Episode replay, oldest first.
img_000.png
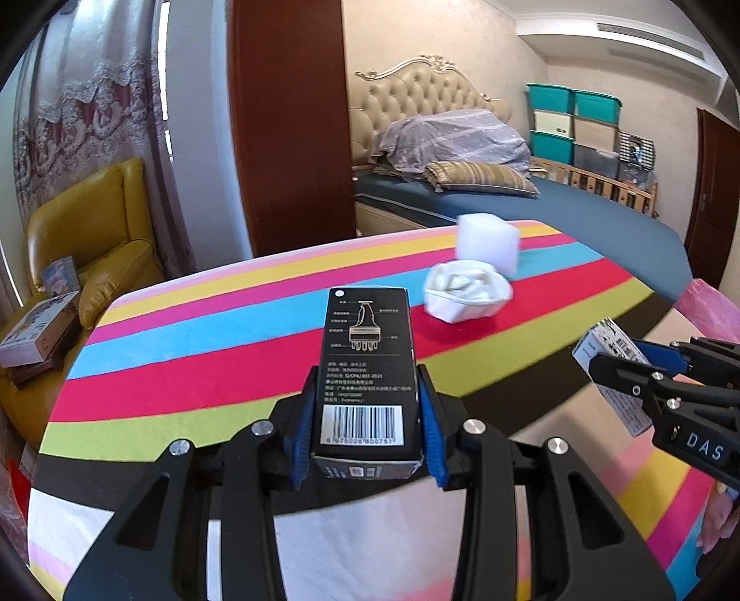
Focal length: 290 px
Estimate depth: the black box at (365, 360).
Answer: Approximately 115 millimetres.
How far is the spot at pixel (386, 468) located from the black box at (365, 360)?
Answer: Approximately 44 millimetres.
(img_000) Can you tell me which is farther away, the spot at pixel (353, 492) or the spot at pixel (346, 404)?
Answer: The spot at pixel (353, 492).
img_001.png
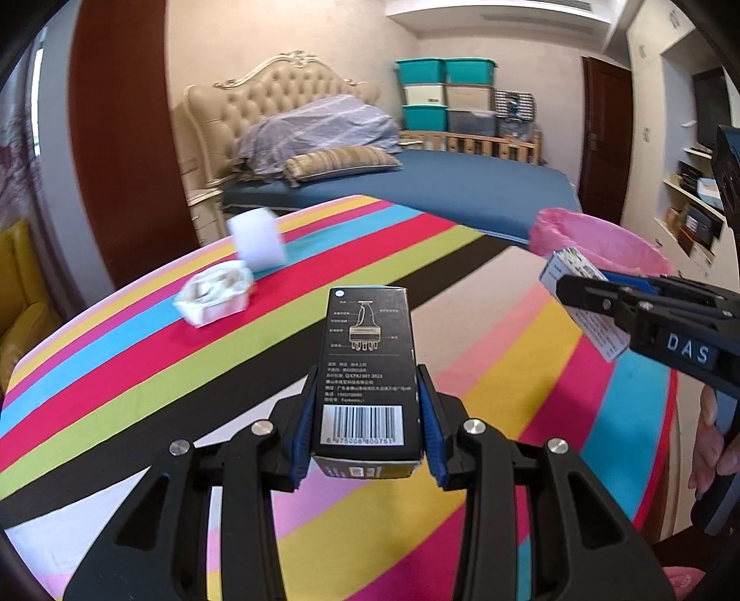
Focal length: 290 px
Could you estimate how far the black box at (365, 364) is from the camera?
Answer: Approximately 113 millimetres.
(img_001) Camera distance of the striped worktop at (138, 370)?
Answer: Approximately 199 millimetres.
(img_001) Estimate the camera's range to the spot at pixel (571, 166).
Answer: Approximately 2810 millimetres.
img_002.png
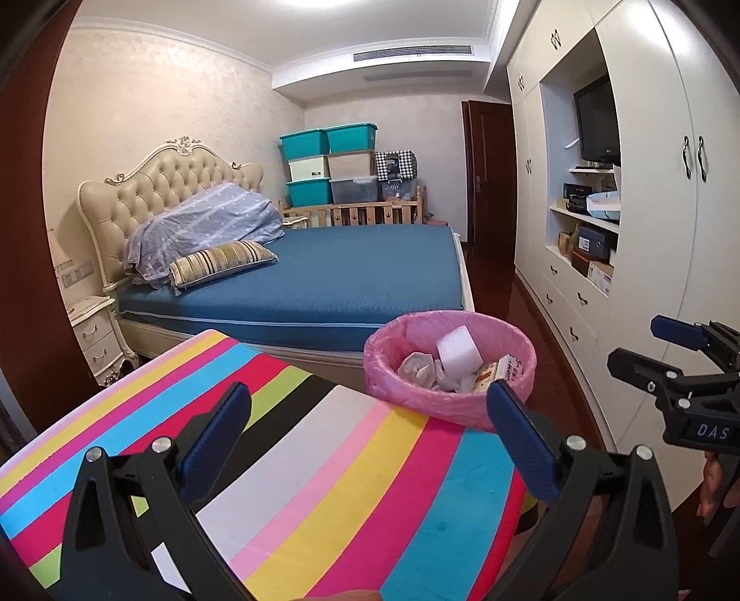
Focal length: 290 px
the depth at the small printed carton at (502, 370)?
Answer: Approximately 379 millimetres.
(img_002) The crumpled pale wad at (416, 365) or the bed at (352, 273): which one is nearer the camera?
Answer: The crumpled pale wad.
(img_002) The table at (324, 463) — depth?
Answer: Approximately 254 millimetres.
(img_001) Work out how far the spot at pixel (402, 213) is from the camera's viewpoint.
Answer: Approximately 446 millimetres.
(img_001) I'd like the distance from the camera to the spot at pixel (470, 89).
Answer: Approximately 2398 millimetres.
